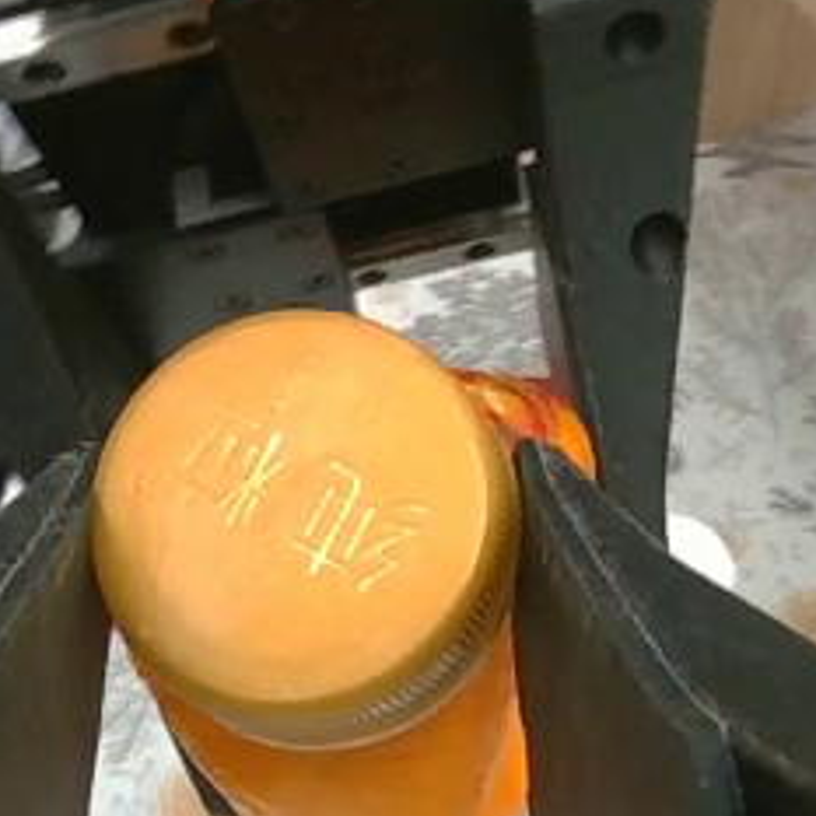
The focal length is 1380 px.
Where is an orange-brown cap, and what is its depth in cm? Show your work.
Pixel: (306, 513)
Edges: (306, 313), (306, 744)
Size in pixels = 744 - 313 = 431 px
Physical size ≈ 4.0 cm
Distance from the camera = focal length · physical size / size in pixels = 1380 · 4.0 / 431 = 12.8 cm
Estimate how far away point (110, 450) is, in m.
0.134
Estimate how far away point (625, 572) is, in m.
0.104
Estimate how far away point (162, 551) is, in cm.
12.5
